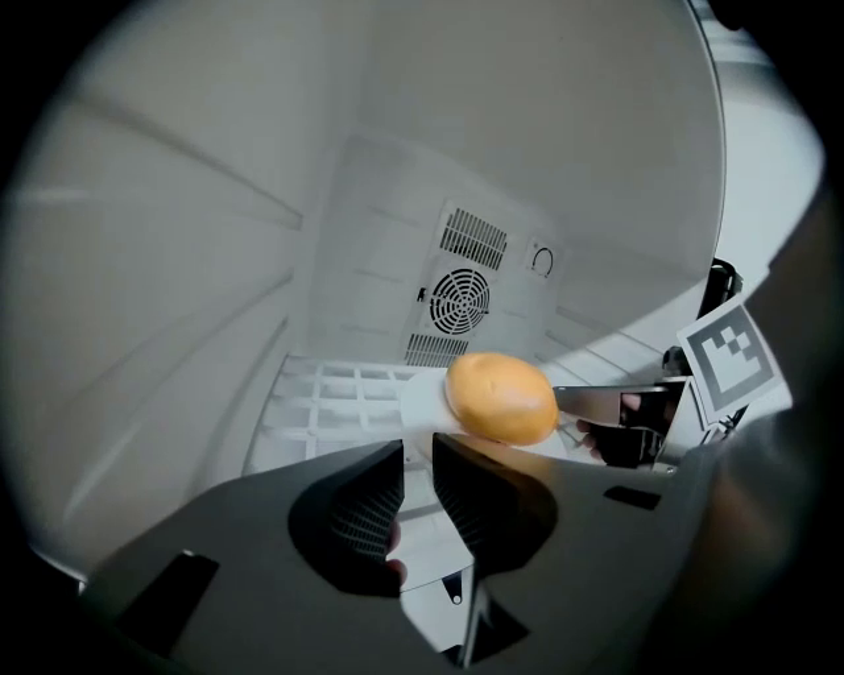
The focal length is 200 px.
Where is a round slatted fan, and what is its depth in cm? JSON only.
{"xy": [462, 294], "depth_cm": 22.0}
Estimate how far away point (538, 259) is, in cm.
25.0
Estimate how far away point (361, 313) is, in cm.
20.2
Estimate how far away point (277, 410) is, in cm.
11.3
